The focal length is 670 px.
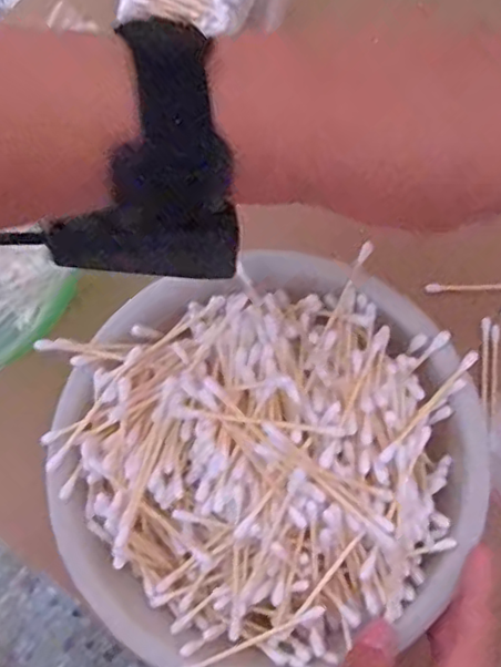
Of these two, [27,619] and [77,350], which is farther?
[27,619]

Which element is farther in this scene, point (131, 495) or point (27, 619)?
point (27, 619)

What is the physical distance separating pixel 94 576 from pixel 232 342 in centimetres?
12.8

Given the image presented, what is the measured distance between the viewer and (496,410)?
0.356 m

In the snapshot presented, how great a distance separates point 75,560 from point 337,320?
0.163 metres

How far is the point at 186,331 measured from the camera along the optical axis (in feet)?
1.035

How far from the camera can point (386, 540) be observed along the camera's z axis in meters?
0.271

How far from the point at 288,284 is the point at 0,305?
0.174 meters

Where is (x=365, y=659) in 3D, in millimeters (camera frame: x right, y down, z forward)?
(46, 131, 257)

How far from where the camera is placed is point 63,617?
773mm

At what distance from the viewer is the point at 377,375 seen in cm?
29.3

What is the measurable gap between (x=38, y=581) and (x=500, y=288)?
25.73 inches

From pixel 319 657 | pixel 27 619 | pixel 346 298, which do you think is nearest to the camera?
pixel 319 657

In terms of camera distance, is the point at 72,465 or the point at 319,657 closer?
the point at 319,657

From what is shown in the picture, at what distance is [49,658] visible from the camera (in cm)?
76.1

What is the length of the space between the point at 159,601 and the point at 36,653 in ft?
1.829

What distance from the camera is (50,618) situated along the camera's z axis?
2.539ft

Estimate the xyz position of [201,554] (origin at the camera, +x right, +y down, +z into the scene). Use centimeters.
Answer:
(-2.2, 9.9, 29.4)

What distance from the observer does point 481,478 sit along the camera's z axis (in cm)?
28.8

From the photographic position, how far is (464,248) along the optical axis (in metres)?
0.386

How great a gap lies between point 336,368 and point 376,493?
0.058m

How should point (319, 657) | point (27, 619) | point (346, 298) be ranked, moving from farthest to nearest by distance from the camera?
point (27, 619) → point (346, 298) → point (319, 657)

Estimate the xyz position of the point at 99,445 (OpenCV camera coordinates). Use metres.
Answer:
(-0.068, 0.051, 0.305)
